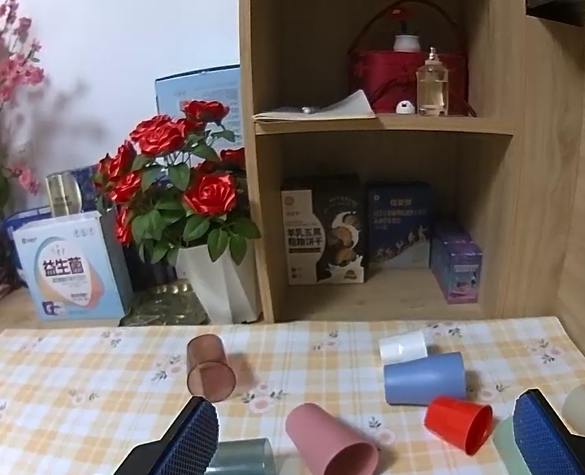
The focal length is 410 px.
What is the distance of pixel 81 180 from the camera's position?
90.2 centimetres

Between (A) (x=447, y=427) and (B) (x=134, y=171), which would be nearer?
(A) (x=447, y=427)

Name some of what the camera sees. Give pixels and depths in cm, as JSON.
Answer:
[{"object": "pink cup", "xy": [332, 449], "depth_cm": 37.1}]

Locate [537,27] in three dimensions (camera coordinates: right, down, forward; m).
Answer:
(0.369, -0.356, 0.519)

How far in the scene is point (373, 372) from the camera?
1.919 feet

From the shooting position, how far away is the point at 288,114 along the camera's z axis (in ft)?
1.97

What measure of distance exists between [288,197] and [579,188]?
57.2 cm

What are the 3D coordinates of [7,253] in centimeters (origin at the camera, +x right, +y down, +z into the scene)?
(-90.7, 1.2, 108.1)

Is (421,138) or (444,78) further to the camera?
(421,138)

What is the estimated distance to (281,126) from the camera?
612 mm

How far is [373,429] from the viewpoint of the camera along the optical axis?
0.47m

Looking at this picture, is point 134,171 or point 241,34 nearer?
point 241,34

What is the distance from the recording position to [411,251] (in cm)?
96.3

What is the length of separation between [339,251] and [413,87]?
1.259ft

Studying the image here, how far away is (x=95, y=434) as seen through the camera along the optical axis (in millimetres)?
496

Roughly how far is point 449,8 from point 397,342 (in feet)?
2.50

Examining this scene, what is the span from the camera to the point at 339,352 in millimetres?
645

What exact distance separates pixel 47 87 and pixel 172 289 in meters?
0.73
